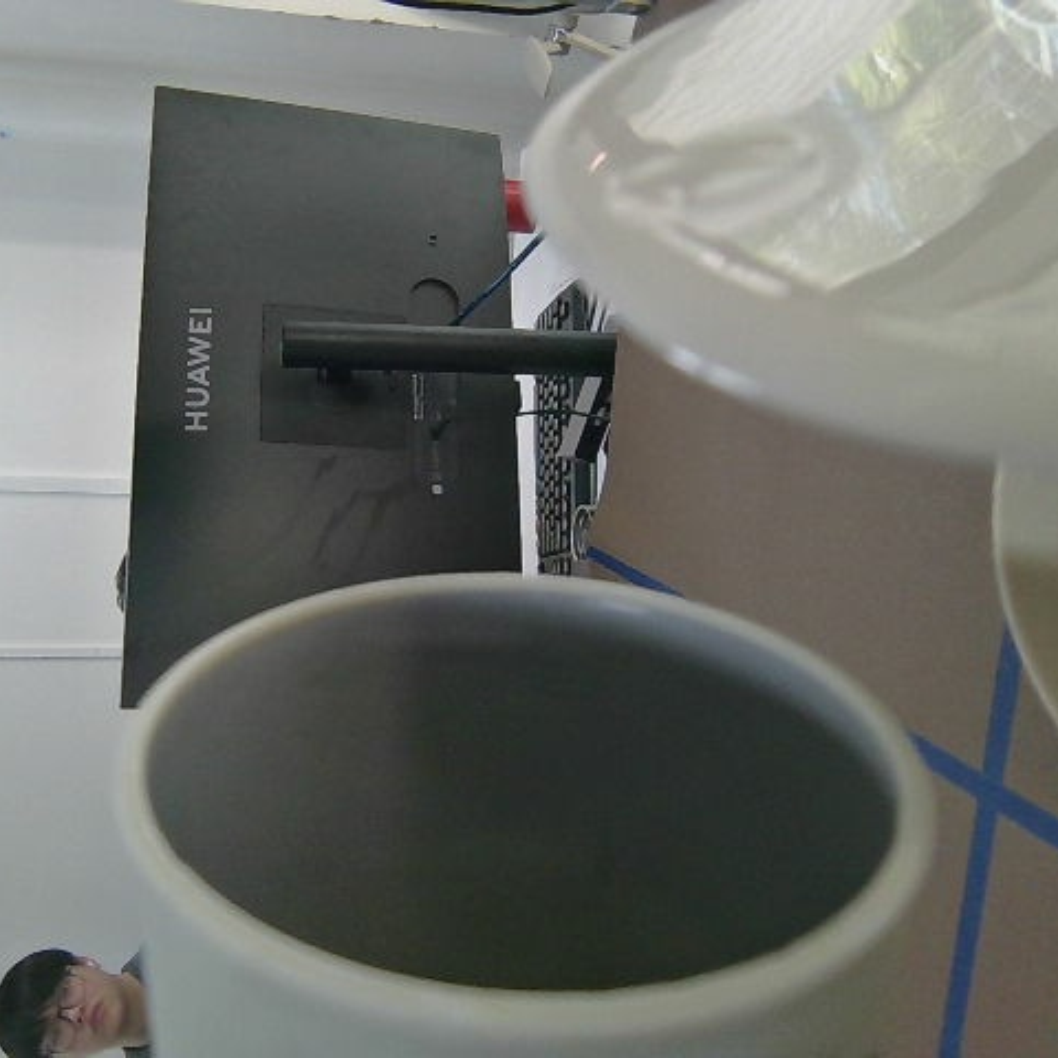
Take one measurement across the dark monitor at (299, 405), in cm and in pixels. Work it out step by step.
Physical span ≈ 31.1 cm
Edge pixels: (138, 397), (512, 416)
Apparent span = √((512 − 138)² + (416 − 397)²) = 374 px
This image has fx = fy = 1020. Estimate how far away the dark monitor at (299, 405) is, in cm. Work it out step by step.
Distance = focal length × physical span ÷ apparent span = 1020 × 31.1 ÷ 374 = 84.8 cm
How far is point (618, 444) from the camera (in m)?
0.72
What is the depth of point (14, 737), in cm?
261.7
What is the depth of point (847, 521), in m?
0.45
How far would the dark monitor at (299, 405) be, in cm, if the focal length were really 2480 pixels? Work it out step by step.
Distance = focal length × physical span ÷ apparent span = 2480 × 31.1 ÷ 374 = 206.2 cm
